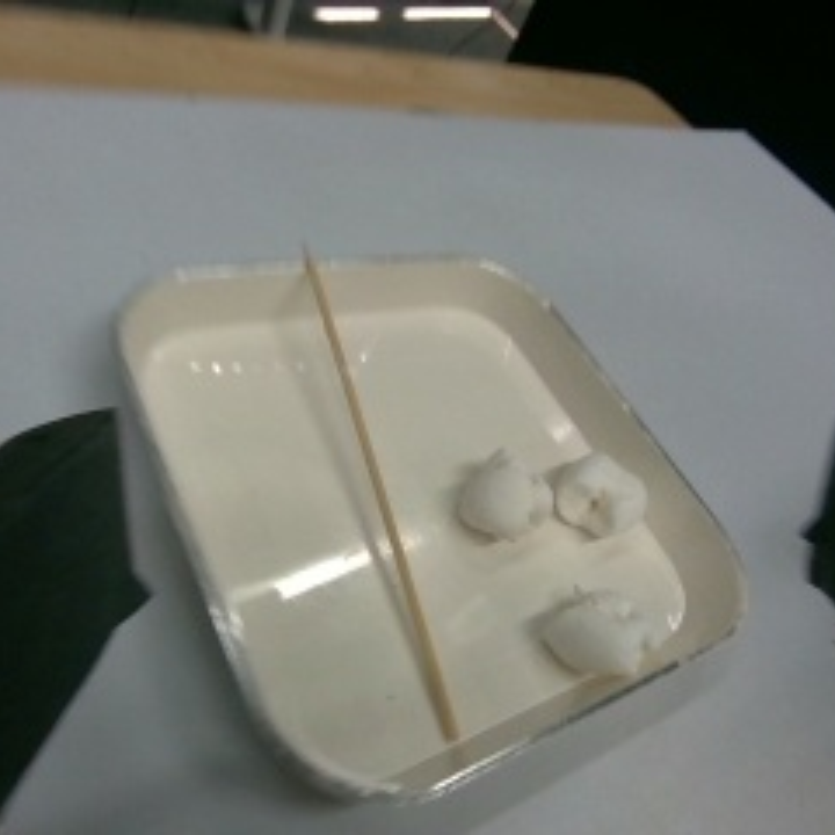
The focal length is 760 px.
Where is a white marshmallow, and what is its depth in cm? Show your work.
Pixel: (596, 488)
Opposite edges: (567, 466), (628, 527)
Size in pixels = √((628 - 567)² + (527 - 466)²) = 86 px
Actual size ≈ 2.5 cm
Depth = focal length × actual size / size in pixels = 760 × 2.5 / 86 = 22.1 cm
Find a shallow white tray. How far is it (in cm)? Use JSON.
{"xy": [478, 377], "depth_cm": 25.7}
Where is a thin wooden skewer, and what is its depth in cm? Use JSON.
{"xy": [311, 269], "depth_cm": 23.6}
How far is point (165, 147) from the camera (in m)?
0.280
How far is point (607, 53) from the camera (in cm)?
106.2
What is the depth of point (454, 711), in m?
0.177
